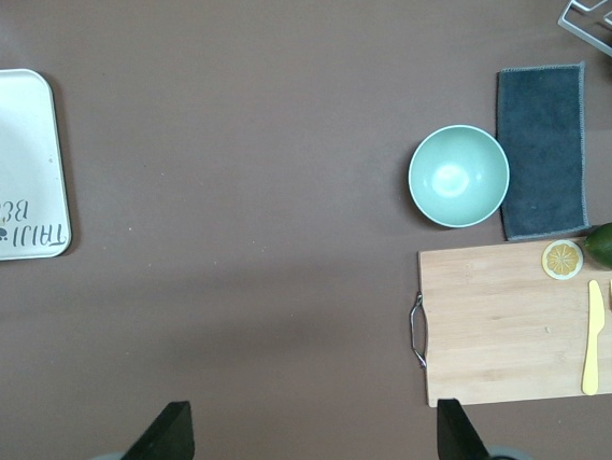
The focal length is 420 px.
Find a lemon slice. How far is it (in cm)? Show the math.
Location: (561, 258)
Edges: (542, 259), (582, 259)
Apparent size = 582 − 542 = 40 px
True size ≈ 5.7 cm
Depth = focal length × true size ÷ apparent size = 420 × 5.7 ÷ 40 = 59.9 cm
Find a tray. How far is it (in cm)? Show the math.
Location: (33, 228)
Edges: (33, 71), (33, 258)
Apparent size = 258 − 71 = 187 px
True size ≈ 26.7 cm
Depth = focal length × true size ÷ apparent size = 420 × 26.7 ÷ 187 = 60.0 cm
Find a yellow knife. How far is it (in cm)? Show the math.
Location: (591, 374)
Edges: (590, 394), (597, 283)
Apparent size = √((597 − 590)² + (394 − 283)²) = 111 px
True size ≈ 16.8 cm
Depth = focal length × true size ÷ apparent size = 420 × 16.8 ÷ 111 = 63.6 cm
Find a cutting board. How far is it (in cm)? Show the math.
Location: (507, 325)
Edges: (530, 242), (541, 397)
Apparent size = √((541 − 530)² + (397 − 242)²) = 155 px
True size ≈ 23.4 cm
Depth = focal length × true size ÷ apparent size = 420 × 23.4 ÷ 155 = 63.4 cm
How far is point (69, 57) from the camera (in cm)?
58.6
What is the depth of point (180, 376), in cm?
63.4
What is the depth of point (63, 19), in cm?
58.1
